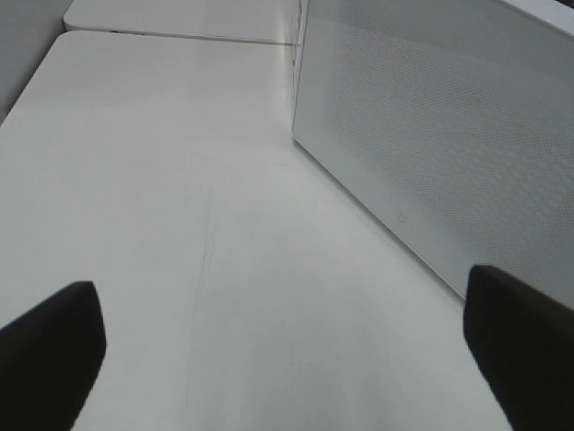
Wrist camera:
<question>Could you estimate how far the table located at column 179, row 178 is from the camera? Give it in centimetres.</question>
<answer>50.9 cm</answer>
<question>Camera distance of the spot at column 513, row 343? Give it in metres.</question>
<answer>0.102 m</answer>
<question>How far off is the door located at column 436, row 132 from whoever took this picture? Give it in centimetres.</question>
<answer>37.3 cm</answer>
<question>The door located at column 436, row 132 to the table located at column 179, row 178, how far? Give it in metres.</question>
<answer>0.280 m</answer>
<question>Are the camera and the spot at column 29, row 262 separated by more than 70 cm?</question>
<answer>No</answer>
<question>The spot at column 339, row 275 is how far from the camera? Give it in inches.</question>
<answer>17.4 in</answer>
